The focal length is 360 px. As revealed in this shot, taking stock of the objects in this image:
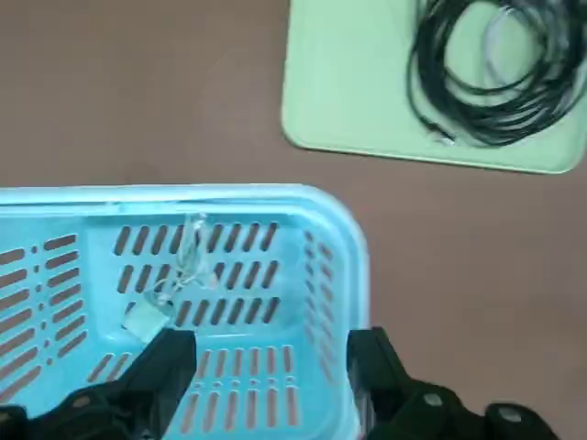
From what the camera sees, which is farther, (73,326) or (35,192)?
(73,326)

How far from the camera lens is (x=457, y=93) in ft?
1.387

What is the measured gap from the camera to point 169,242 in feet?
1.398

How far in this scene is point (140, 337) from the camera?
1.354 feet

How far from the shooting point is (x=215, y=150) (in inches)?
16.28

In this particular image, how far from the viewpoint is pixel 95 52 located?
0.389 m

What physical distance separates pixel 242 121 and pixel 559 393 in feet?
1.872

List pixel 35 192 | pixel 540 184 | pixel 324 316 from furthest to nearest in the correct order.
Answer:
pixel 540 184 → pixel 324 316 → pixel 35 192

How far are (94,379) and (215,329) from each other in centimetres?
13.8

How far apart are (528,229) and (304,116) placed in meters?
0.324

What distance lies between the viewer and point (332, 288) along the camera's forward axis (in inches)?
11.70

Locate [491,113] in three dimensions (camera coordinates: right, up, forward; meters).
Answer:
(0.232, 0.132, 0.420)

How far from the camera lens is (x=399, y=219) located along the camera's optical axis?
17.43 inches

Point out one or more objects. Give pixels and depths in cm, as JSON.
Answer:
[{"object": "charger", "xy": [145, 319], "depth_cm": 41.1}]

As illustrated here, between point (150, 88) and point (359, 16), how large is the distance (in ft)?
0.825

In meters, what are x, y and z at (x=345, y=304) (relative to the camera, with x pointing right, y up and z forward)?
(0.038, -0.062, 0.272)

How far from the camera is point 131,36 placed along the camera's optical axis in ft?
1.277

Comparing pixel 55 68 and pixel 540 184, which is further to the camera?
pixel 540 184
